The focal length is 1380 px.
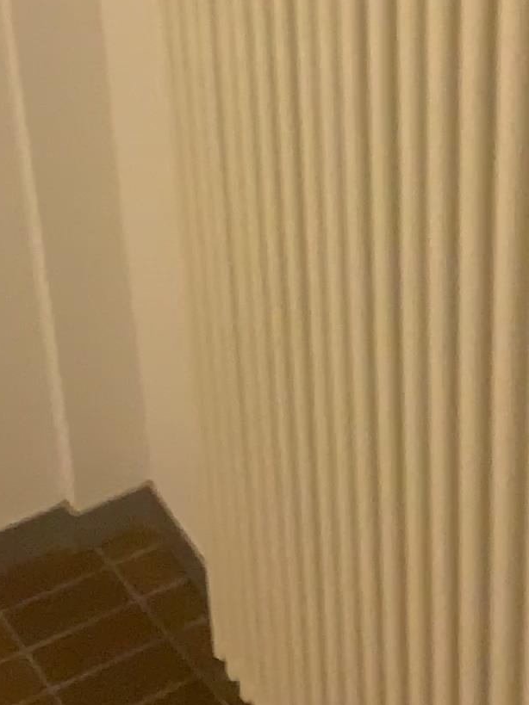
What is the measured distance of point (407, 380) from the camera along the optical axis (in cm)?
124

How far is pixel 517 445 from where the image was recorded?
3.60 ft

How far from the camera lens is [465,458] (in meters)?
1.17

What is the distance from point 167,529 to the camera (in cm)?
248

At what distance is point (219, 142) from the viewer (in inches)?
58.4

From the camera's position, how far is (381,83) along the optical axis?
3.71ft

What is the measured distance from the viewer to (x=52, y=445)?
2401mm

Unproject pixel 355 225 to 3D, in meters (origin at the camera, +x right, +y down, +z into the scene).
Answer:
(0.08, -0.11, 1.25)

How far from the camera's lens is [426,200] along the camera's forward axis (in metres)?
1.11

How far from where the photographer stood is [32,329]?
2.27 m
